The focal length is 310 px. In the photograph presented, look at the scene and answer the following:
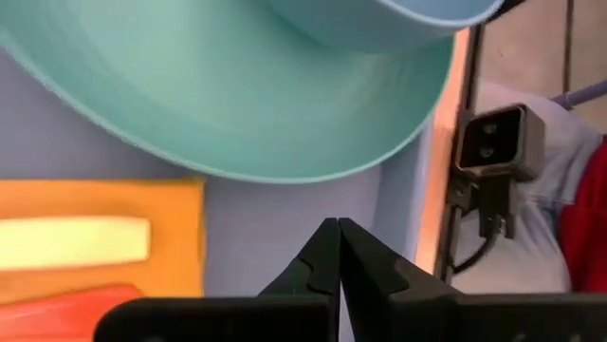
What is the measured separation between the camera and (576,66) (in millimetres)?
1962

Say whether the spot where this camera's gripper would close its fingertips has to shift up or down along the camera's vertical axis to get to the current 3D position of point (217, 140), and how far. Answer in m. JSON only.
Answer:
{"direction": "up", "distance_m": 0.036}

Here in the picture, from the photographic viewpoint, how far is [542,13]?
1882mm

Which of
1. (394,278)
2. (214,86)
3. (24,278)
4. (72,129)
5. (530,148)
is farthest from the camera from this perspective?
(530,148)

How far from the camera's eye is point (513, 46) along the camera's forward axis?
5.597 feet

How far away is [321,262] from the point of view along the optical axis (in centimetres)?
7.1

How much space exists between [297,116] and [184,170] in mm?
68

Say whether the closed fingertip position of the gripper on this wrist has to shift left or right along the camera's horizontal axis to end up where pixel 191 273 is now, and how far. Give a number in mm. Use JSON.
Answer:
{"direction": "left", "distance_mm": 59}

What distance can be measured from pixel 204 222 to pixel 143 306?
0.377ft

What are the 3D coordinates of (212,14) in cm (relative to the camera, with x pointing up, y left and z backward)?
(8.4, 4.9, -16.0)

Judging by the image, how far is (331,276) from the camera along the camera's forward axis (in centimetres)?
6.5

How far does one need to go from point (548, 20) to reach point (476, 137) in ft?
7.820

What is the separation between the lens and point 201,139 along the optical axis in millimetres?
146

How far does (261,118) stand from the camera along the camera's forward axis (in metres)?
0.165

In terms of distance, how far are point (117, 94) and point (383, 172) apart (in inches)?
5.85

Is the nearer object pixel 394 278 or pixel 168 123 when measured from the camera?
pixel 394 278

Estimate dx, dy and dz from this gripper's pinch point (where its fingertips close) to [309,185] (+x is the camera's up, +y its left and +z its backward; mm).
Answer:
(13, 8, -63)

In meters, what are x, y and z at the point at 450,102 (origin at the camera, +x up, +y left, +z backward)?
(0.055, -0.111, -0.235)

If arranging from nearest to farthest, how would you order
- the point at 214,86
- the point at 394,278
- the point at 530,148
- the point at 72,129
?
the point at 394,278 → the point at 72,129 → the point at 214,86 → the point at 530,148

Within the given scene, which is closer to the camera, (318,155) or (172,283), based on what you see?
(172,283)

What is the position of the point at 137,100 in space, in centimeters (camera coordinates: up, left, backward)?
(3.3, 7.6, -13.8)

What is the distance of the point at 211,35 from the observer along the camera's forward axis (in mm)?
158

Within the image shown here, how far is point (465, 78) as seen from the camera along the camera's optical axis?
25.0 cm

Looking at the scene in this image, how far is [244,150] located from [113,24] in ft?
0.272

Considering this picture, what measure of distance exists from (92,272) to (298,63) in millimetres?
143

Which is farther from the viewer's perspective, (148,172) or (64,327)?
(148,172)

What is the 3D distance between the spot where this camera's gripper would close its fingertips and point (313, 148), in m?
0.069
